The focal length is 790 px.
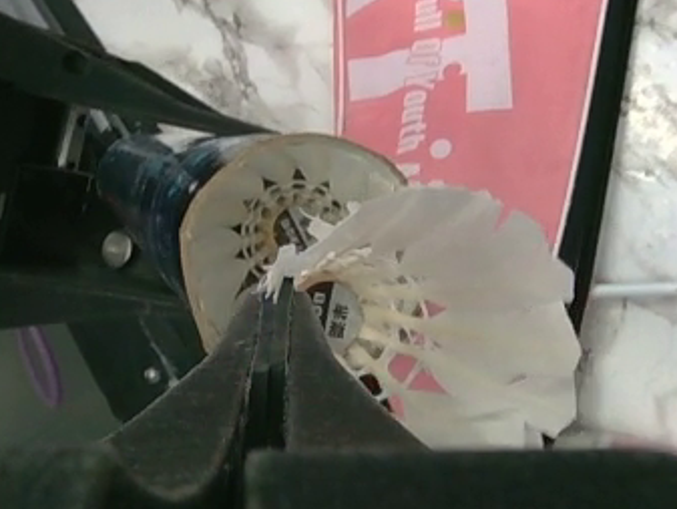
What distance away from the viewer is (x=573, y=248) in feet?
1.302

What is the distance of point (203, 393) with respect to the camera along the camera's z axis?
94 millimetres

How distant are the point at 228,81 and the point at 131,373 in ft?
0.733

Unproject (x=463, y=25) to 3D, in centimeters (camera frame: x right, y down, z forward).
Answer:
(7.3, -13.5, 45.7)

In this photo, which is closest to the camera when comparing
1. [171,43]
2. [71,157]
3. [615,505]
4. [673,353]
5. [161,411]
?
[615,505]

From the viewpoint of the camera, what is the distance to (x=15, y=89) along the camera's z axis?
0.888 feet

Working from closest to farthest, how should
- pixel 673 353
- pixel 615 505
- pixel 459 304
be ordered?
pixel 615 505 → pixel 459 304 → pixel 673 353

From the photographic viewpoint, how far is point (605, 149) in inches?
16.07

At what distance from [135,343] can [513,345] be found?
42.8 cm

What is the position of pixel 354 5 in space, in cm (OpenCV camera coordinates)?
(1.0, -15.9, 49.4)

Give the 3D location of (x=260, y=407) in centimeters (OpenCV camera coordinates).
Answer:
(-0.9, 1.7, 9.1)

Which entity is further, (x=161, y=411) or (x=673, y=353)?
(x=673, y=353)

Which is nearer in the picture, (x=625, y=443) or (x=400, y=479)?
(x=400, y=479)

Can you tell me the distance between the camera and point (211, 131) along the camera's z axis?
0.285 meters

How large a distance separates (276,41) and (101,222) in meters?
0.263

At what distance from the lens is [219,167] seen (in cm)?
19.7

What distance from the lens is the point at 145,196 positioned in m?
0.248

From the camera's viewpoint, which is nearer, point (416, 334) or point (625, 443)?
point (416, 334)

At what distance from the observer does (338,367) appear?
103mm

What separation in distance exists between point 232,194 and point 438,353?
0.064 meters

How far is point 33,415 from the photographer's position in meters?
0.626

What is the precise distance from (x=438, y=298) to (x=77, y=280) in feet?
0.511

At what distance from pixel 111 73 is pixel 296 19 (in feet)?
0.978
